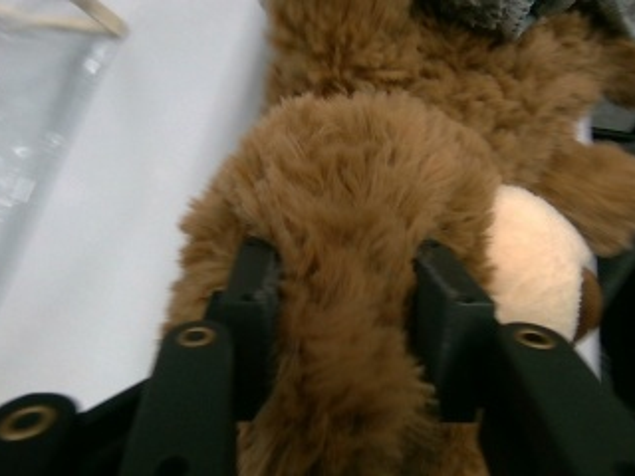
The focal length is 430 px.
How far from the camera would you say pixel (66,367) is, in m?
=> Approximately 0.203 meters.
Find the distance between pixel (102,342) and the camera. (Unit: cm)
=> It's about 20.7 centimeters away.
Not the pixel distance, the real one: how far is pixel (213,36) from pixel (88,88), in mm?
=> My estimate is 82 millimeters.
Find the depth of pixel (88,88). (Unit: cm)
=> Roughly 25.5 centimeters from the viewpoint.
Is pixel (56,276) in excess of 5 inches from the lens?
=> Yes.
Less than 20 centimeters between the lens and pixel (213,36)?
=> No.
